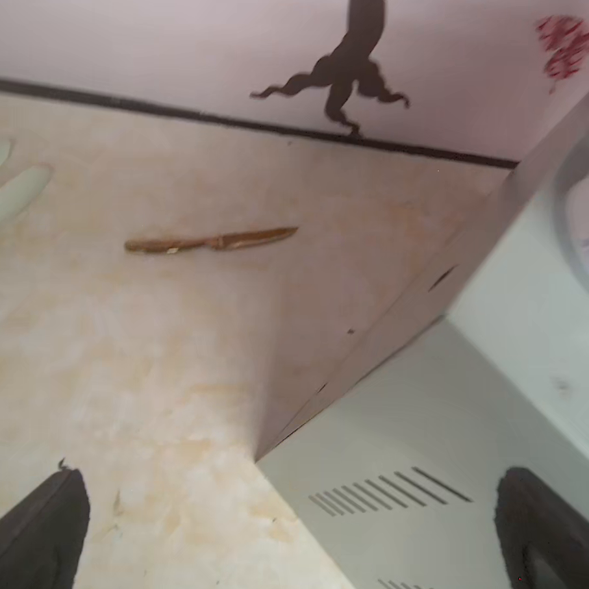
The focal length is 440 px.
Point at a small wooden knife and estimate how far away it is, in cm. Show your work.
Pixel: (224, 242)
Edges: (125, 249), (290, 236)
Span in the image = √((290 − 125)² + (249 − 236)²) = 166 px
True span ≈ 20.3 cm
Depth = focal length × true span / span in the image = 440 × 20.3 / 166 = 53.8 cm
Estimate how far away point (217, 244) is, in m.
0.536
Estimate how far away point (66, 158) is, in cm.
54.7
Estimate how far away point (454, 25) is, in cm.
59.8
